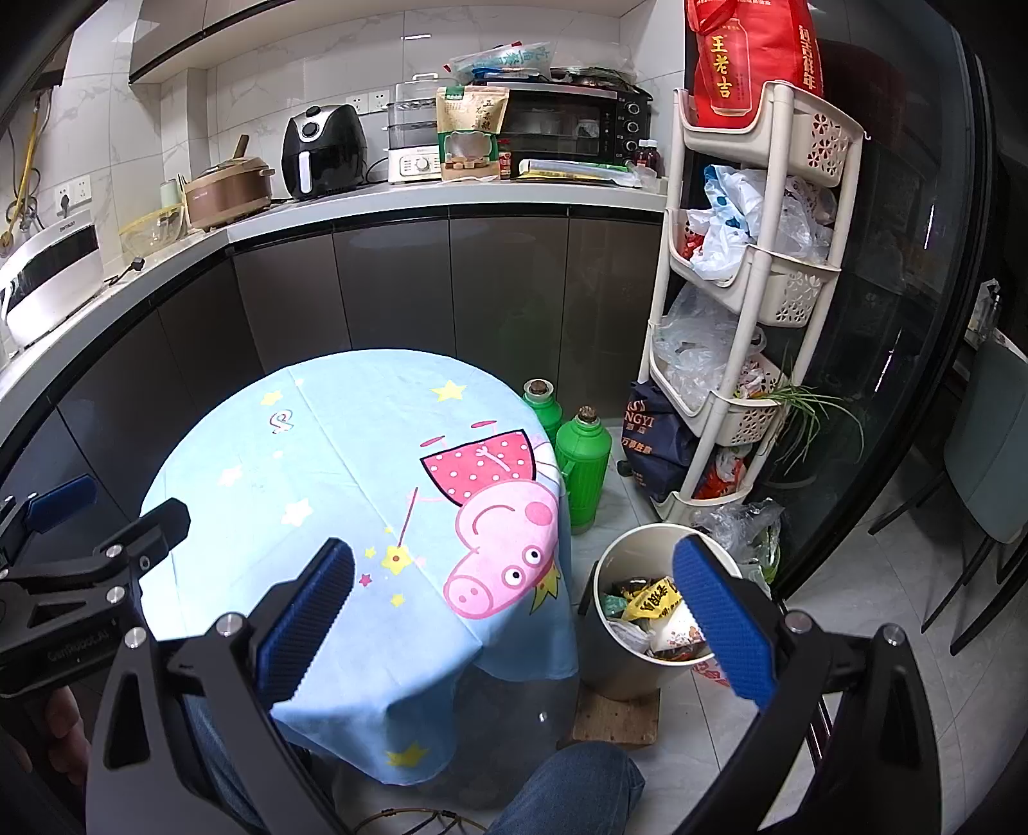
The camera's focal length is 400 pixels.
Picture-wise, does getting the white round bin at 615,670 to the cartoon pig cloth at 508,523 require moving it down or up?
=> up
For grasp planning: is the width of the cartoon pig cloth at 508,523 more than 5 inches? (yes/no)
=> no
